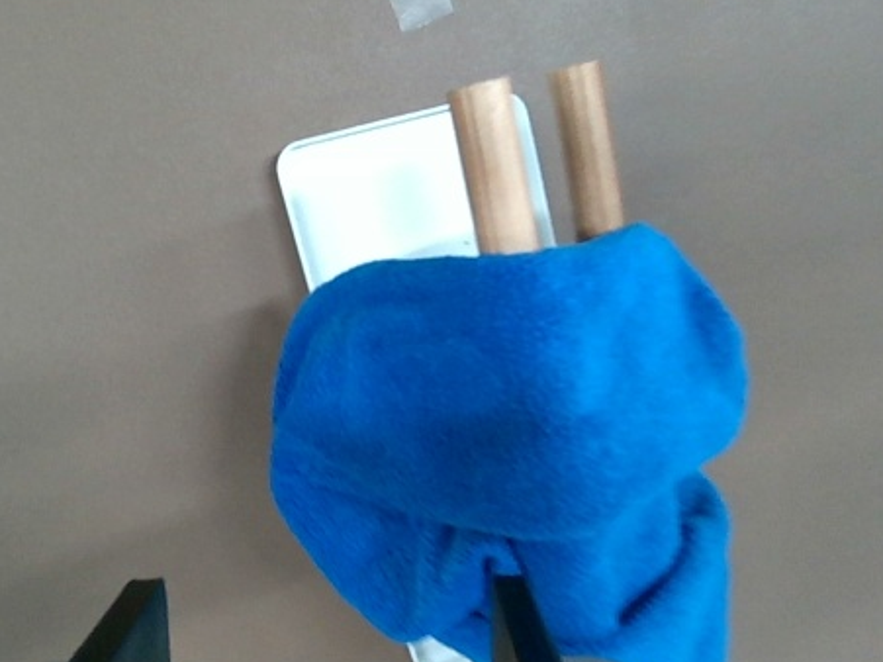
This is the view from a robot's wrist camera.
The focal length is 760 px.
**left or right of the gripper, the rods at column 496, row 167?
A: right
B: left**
A

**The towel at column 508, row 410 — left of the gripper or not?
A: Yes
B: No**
B

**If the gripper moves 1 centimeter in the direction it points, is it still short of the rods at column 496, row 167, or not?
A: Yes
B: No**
A

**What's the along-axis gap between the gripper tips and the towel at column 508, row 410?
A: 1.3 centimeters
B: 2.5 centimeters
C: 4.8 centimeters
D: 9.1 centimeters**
B

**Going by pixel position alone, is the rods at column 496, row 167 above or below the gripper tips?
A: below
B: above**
B

